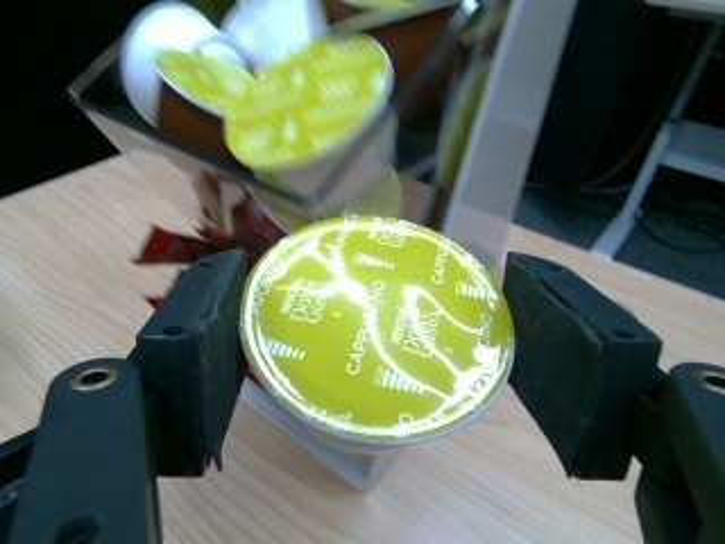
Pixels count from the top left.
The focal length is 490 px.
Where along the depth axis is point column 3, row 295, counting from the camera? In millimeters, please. 379 millimeters
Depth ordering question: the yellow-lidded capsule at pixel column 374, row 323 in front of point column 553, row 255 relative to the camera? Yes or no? Yes
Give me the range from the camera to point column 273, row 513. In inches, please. 10.4 inches
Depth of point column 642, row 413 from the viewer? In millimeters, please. 73 millimeters
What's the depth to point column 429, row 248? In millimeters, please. 104 millimeters
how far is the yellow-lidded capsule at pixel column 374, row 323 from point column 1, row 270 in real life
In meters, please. 0.440 meters
